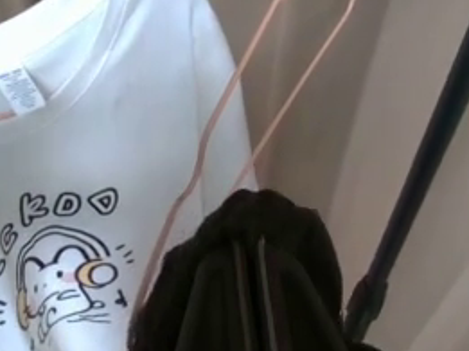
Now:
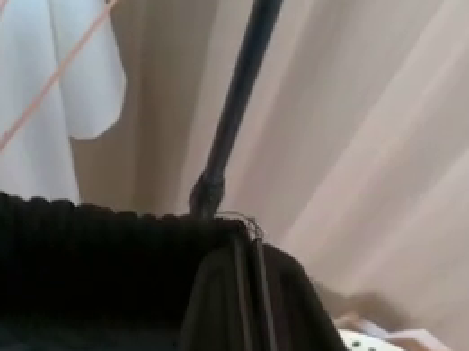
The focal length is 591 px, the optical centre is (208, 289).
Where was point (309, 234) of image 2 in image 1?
[443, 336]
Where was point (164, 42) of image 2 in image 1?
[292, 155]
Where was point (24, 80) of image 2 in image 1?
[171, 199]
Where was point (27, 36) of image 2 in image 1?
[178, 158]
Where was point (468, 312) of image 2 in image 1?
out of view
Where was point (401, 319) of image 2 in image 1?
out of view
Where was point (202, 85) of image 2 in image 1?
[332, 192]
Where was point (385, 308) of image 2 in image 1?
out of view
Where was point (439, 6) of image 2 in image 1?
out of view
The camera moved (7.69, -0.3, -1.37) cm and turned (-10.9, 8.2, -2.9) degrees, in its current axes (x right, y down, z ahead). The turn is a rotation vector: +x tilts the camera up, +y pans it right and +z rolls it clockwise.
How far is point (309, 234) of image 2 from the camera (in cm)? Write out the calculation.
In image 1: (443, 336)
Lens distortion: small
Without the rotation = (443, 336) rotated by (10.9, -8.2, 2.9) degrees = (350, 233)
Disparity in x = 350 - 309 = 41 px
Pixels from centre = 350 - 208 = 142 px
Depth = (focal length * move right - pixels from centre * move ahead) / disparity = (591 * 7.69 - 142 * (-1.37)) / 41 = (4544.79 - (-194.54)) / 41 = 4739.33 / 41 = 115.6 cm
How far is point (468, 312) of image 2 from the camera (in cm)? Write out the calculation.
In image 1: out of view, so can't triangulate
Depth ~ 129.8 cm
